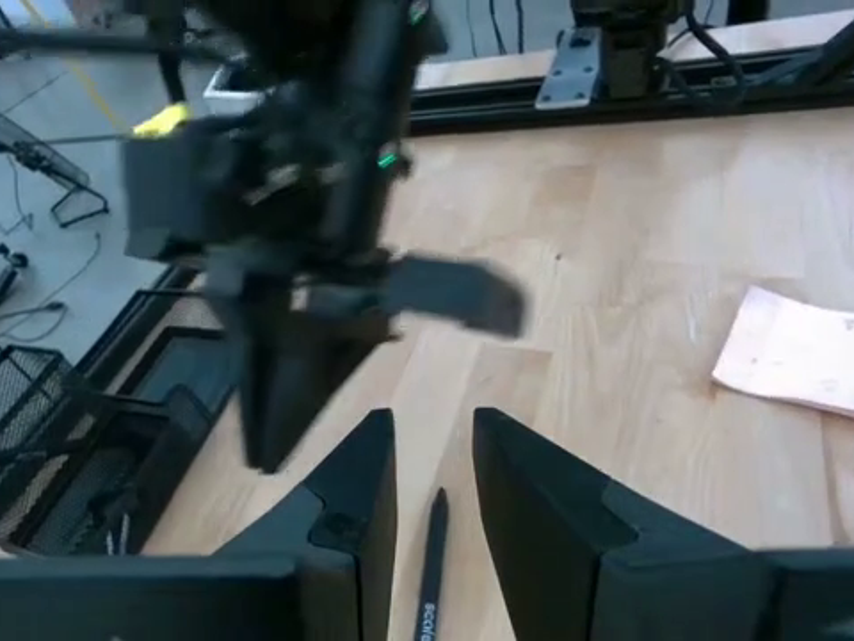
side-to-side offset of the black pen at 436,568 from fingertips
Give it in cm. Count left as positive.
-2.0

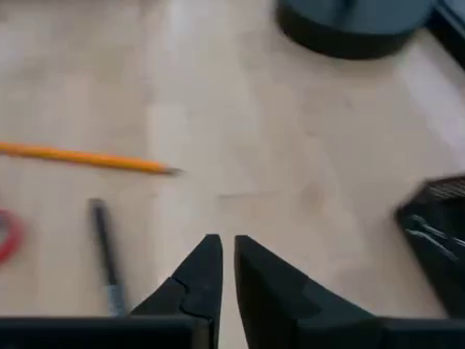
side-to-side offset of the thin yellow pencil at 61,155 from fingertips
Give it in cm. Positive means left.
+11.1

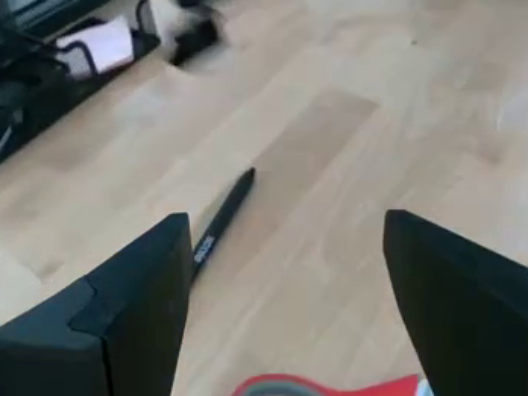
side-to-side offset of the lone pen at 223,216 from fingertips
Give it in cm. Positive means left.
+2.0

